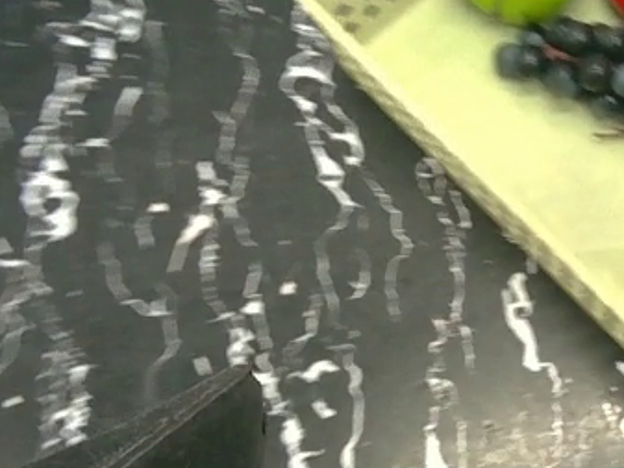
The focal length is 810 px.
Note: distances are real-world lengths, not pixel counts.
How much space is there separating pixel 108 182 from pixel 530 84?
24.4 cm

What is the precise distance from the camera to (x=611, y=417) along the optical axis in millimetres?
374

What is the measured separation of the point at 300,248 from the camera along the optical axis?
44.8 centimetres

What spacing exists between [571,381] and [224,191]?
0.22 m

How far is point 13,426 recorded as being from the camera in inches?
18.01

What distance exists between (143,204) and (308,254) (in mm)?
100

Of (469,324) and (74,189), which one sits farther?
(74,189)

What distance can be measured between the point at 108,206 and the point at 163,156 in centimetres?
4.1

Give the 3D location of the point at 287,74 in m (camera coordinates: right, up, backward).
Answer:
(-0.011, 0.092, -0.486)

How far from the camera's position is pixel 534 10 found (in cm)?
41.8

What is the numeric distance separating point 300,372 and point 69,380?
0.12 m

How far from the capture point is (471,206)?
0.43 metres

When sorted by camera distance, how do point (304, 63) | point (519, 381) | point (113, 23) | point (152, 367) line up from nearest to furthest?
1. point (519, 381)
2. point (152, 367)
3. point (304, 63)
4. point (113, 23)

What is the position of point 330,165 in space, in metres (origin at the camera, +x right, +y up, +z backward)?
(0.012, 0.038, -0.460)

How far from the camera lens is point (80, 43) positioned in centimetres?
53.0

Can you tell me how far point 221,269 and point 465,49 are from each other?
183 mm

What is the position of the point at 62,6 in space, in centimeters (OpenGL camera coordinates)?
(-14.6, 13.7, -54.3)

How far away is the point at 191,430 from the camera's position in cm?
12.0

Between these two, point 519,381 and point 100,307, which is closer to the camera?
point 519,381

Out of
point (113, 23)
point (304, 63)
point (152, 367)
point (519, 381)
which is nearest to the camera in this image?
point (519, 381)

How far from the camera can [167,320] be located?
1.492ft

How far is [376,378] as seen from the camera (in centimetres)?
41.3

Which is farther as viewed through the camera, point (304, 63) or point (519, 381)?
point (304, 63)
